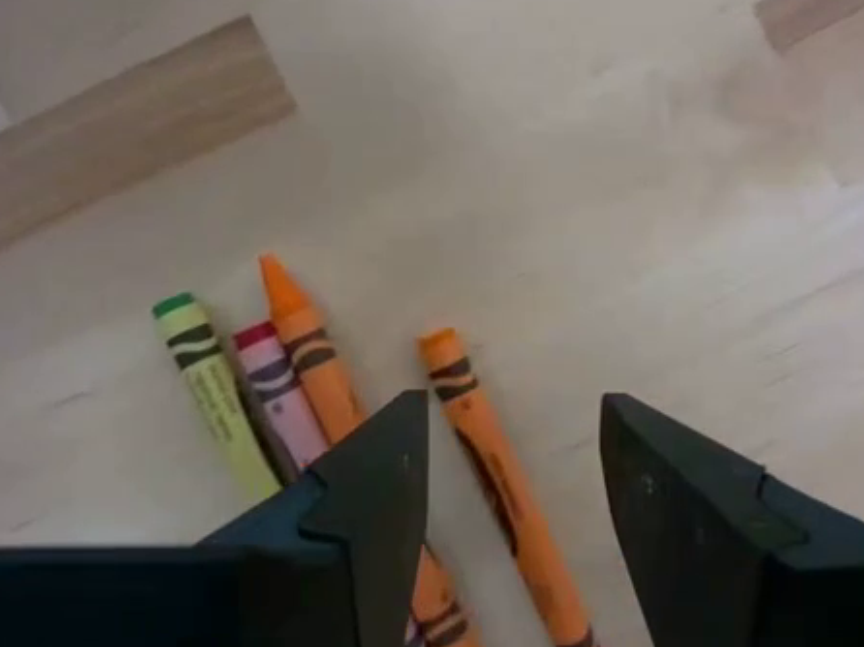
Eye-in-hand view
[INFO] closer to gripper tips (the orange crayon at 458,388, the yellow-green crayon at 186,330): the orange crayon
